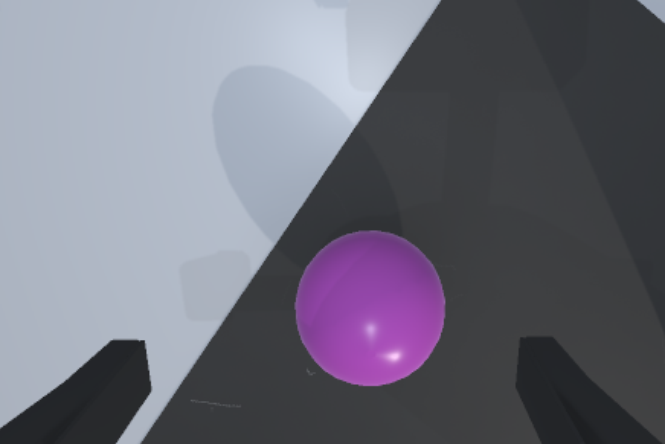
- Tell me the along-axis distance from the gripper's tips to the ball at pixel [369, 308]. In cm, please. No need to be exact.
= 2
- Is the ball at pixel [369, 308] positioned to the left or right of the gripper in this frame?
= right
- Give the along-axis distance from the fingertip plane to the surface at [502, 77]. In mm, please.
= 71
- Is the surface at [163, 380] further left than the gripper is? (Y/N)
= Y
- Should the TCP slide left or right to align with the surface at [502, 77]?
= right
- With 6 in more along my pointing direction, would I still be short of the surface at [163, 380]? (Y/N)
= N
